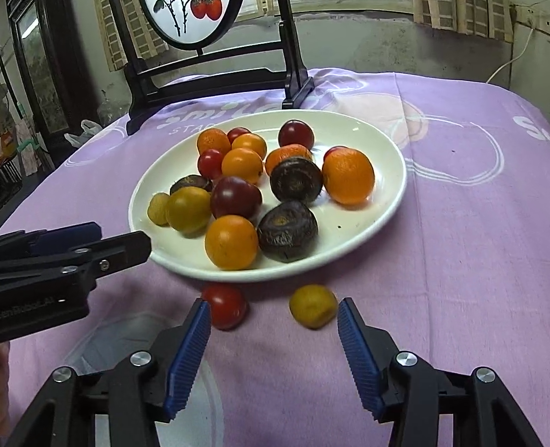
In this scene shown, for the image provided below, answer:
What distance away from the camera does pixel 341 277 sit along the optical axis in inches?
7.41

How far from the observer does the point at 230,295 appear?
0.554ft

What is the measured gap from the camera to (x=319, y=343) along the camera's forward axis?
0.157m

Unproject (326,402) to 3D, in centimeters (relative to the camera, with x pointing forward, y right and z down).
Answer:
(12.9, 2.8, 9.7)

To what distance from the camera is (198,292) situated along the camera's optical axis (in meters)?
0.199

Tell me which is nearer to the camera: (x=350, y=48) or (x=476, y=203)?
(x=476, y=203)

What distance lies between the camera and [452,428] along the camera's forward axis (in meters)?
0.098

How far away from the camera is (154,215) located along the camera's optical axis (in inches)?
9.21

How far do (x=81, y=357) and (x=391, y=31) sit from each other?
1127mm

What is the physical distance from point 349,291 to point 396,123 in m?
0.241

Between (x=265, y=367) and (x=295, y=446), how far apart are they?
5.2 cm

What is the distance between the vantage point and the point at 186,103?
53.4cm

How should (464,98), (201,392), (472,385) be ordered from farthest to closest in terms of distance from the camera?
(464,98) → (201,392) → (472,385)

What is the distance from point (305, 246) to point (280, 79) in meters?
0.350

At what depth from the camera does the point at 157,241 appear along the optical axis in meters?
0.222

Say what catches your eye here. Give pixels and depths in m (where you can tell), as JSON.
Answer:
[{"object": "red cherry tomato", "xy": [225, 305], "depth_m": 0.165}, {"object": "white plate", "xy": [384, 194]}, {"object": "small yellow-brown fruit", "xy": [313, 305], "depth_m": 0.155}, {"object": "orange tomato", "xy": [231, 242], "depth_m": 0.176}]

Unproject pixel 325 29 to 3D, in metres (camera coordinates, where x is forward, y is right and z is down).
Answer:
(0.837, 0.182, -0.703)

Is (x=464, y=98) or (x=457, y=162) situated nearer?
(x=457, y=162)
